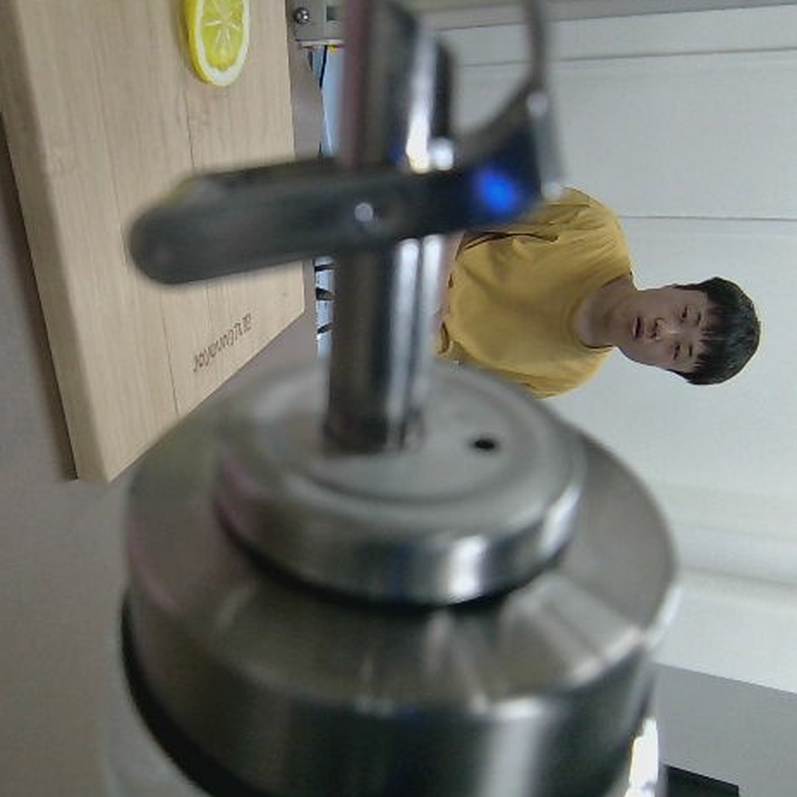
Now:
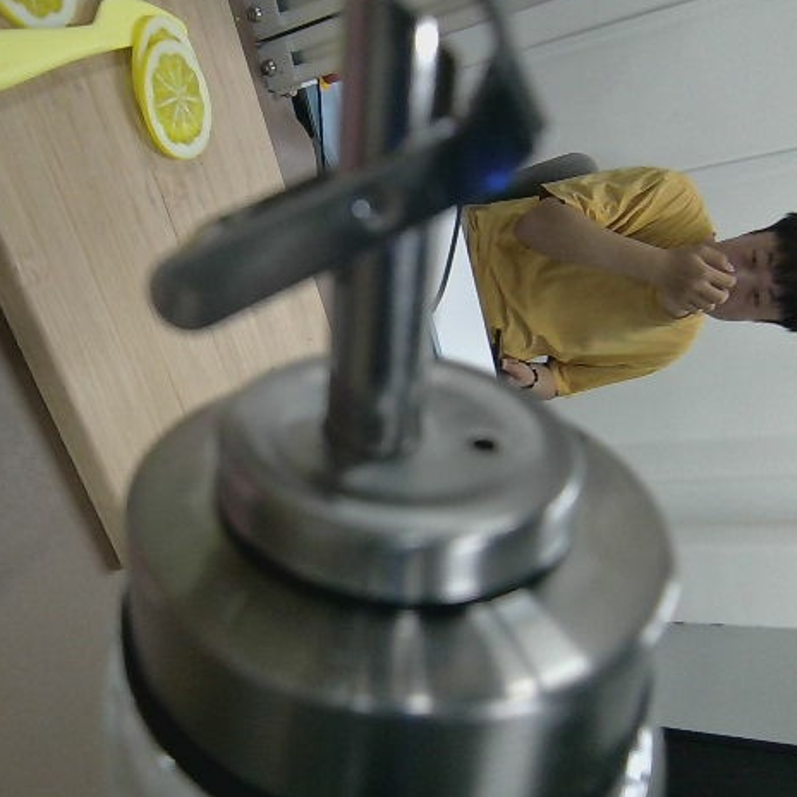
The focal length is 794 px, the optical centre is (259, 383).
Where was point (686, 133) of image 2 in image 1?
[629, 181]
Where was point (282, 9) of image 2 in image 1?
out of view
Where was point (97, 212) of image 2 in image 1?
[127, 116]
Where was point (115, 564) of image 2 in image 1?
[73, 473]
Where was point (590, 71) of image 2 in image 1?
[556, 100]
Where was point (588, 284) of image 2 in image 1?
[513, 303]
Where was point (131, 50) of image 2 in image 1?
out of view
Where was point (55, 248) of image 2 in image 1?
[84, 142]
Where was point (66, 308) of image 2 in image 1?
[82, 206]
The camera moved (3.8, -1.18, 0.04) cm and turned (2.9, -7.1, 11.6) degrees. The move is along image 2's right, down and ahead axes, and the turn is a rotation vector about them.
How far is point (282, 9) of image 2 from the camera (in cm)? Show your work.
Same point in image 1: out of view, so can't triangulate
Depth by eye: about 49.5 cm
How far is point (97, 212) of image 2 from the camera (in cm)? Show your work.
Same point in image 1: (127, 116)
Lens distortion: small
Without the rotation = (127, 116) rotated by (-2.9, 7.1, -11.6) degrees = (182, 185)
Disparity in x = 182 - 97 = 85 px
Pixels from centre = 182 - 259 = -77 px
Depth = (focal length * move right - pixels from centre * move ahead) / disparity = (794 * 3.8 - (-77) * 0.04) / 85 = (3017.2 - (-3.08)) / 85 = 3020.28 / 85 = 35.5 cm
